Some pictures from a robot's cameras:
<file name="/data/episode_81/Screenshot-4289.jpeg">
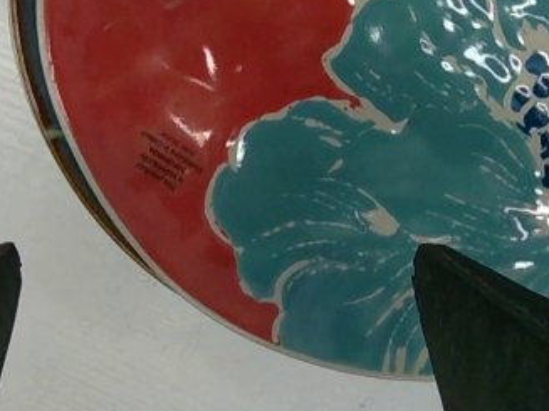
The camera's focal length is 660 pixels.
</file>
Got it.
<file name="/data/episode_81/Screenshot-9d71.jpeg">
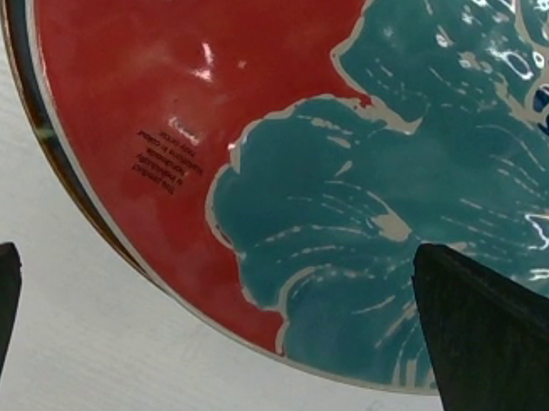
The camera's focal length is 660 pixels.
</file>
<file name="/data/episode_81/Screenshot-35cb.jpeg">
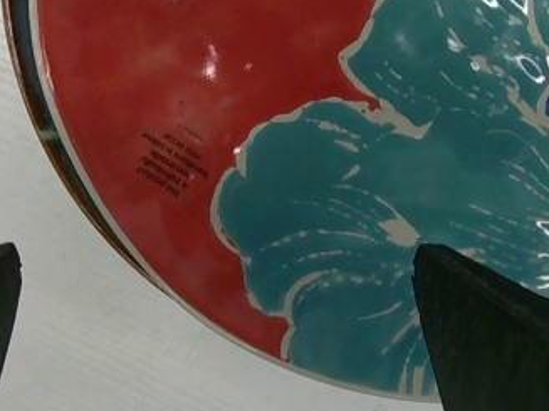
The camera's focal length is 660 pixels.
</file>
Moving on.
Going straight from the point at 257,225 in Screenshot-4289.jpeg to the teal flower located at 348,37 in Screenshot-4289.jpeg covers 62 millimetres.
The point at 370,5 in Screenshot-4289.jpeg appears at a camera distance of 188 millimetres.
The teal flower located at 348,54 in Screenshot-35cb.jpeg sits 177 millimetres from the camera.
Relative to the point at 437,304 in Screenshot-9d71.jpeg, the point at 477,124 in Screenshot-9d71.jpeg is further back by 44 millimetres.
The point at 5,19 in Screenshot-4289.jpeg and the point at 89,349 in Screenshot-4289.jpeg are 138 millimetres apart.
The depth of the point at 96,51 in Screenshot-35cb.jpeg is 172 millimetres.
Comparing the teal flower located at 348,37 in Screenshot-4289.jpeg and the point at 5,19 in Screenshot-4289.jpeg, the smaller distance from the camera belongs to the teal flower located at 348,37 in Screenshot-4289.jpeg.
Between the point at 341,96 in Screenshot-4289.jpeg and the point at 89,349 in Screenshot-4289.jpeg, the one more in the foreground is the point at 341,96 in Screenshot-4289.jpeg.
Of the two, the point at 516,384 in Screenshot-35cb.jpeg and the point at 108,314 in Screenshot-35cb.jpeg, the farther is the point at 108,314 in Screenshot-35cb.jpeg.
